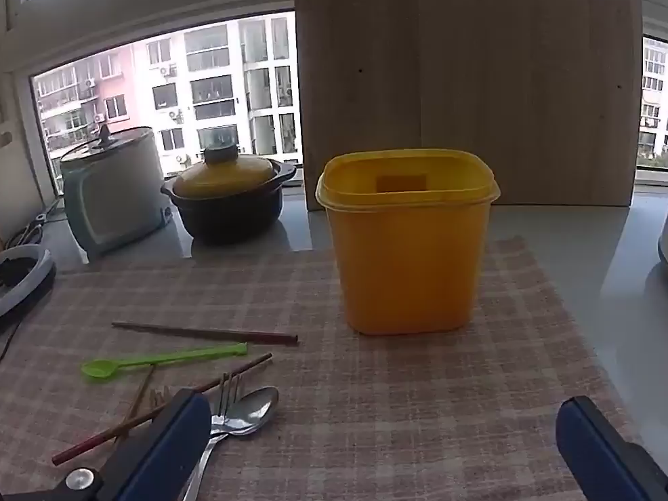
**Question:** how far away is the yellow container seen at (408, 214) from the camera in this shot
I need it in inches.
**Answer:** Close to 12.0 inches.

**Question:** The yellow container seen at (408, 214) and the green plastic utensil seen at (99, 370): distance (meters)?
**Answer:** Around 0.324 meters, point to point.

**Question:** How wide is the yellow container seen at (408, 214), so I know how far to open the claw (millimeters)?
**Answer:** Probably around 123 millimeters.

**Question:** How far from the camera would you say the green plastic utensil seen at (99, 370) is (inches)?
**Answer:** 13.0 inches, roughly.

